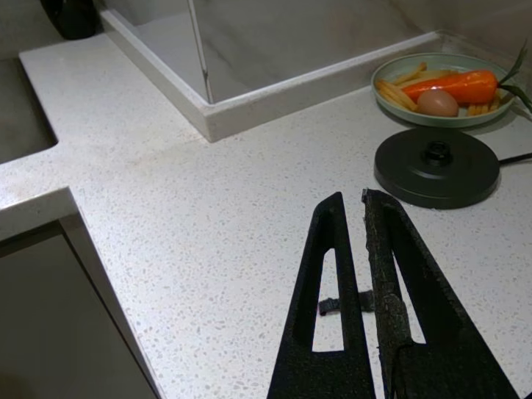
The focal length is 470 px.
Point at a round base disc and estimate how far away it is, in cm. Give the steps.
Pixel: (435, 164)
Edges: (374, 163), (499, 173)
Span in pixels = sqrt((499 - 374)^2 + (173 - 163)^2) = 125 px
Physical span ≈ 13.9 cm
Depth = focal length * physical span / span in pixels = 470 * 13.9 / 125 = 52.3 cm
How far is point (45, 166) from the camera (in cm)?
59.4
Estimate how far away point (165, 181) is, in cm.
56.5
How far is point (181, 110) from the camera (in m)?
0.676
